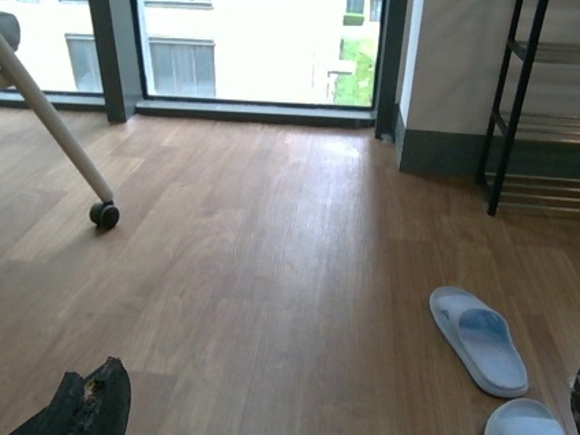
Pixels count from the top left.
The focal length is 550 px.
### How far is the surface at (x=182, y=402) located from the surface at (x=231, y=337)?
About 144 millimetres.

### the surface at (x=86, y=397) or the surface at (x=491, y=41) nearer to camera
The surface at (x=86, y=397).

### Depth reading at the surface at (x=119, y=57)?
About 1695 millimetres.

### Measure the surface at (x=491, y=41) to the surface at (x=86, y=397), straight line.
About 1355 millimetres.

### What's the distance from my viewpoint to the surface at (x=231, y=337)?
About 834 millimetres.

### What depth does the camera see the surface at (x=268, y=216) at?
About 1186 millimetres.

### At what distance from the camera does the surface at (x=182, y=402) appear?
About 717 millimetres.

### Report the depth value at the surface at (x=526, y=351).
About 815 millimetres.

